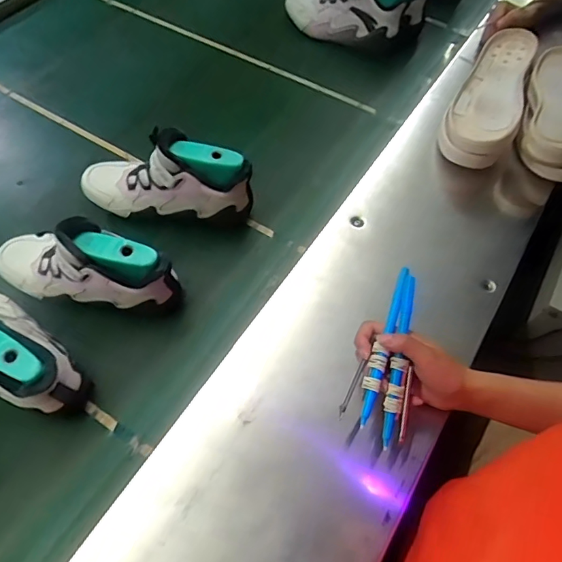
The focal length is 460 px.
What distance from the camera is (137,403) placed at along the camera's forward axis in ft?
1.71

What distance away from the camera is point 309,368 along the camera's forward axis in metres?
0.51

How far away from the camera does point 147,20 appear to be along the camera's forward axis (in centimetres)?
88.2

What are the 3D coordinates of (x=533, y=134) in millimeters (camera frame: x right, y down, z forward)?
(341, -198, 621)

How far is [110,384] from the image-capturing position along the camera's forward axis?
536 mm

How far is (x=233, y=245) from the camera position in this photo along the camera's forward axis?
2.078 feet

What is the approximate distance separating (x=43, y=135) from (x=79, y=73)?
0.14 metres

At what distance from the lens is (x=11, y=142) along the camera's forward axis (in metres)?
0.72

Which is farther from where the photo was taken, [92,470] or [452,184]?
[452,184]

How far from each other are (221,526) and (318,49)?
2.689 feet

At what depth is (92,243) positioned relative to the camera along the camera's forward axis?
1.602 ft

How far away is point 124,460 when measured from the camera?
48.3 cm

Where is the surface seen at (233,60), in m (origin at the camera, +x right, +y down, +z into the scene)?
(-0.087, -0.397, 0.828)

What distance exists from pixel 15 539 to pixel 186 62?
757 millimetres

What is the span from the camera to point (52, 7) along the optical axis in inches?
34.12

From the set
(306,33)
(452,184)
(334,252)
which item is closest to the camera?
(334,252)

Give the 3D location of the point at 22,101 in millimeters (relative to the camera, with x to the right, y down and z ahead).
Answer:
(-429, -298, 760)

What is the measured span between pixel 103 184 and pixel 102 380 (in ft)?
0.85

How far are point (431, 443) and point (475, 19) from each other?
1.15 m

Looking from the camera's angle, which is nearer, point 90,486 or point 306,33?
point 90,486

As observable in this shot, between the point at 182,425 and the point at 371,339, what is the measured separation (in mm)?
218

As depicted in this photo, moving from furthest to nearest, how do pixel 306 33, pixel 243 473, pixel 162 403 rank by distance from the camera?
pixel 306 33
pixel 162 403
pixel 243 473

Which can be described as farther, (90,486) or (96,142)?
(96,142)
